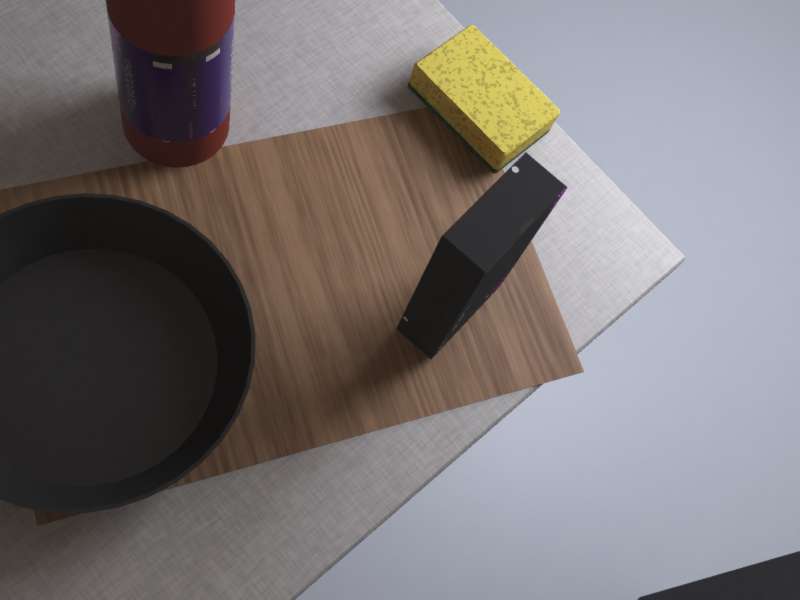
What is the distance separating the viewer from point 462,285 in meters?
0.69

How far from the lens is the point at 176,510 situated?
0.74 meters

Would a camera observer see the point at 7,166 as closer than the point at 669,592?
Yes

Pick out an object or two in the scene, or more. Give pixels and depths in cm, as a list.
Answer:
- sponge (482, 98): 88.2 cm

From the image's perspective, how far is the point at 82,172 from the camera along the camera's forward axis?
830 mm

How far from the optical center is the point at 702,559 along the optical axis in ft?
4.86

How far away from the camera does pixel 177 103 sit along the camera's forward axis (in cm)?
75.8

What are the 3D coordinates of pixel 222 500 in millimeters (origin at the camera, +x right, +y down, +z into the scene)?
(-129, 146, 752)

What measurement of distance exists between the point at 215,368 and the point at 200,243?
0.10 m

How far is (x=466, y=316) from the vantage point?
31.27 inches

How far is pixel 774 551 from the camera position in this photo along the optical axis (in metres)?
1.50

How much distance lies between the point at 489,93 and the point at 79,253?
0.36m

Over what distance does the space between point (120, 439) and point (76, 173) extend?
225 millimetres

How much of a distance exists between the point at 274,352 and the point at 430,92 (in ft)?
0.88

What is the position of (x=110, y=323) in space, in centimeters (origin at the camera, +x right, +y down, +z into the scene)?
(-22.0, 1.8, 78.1)

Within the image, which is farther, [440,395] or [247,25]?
[247,25]

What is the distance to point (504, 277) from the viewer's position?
32.44 inches

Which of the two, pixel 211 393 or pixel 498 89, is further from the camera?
pixel 498 89
